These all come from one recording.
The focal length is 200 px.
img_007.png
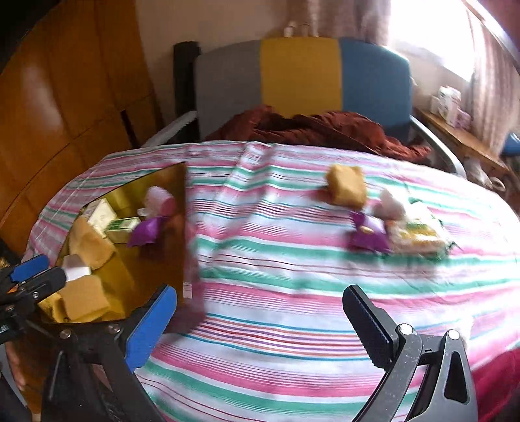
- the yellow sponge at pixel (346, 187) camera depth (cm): 27.1
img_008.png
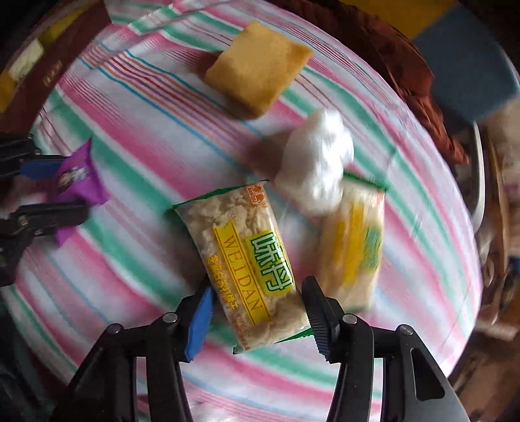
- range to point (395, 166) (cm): 16.1
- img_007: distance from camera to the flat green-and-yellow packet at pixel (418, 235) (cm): 20.3
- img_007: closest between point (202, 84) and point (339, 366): point (339, 366)
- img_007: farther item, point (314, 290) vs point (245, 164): point (245, 164)
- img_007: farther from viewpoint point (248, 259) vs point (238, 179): point (238, 179)
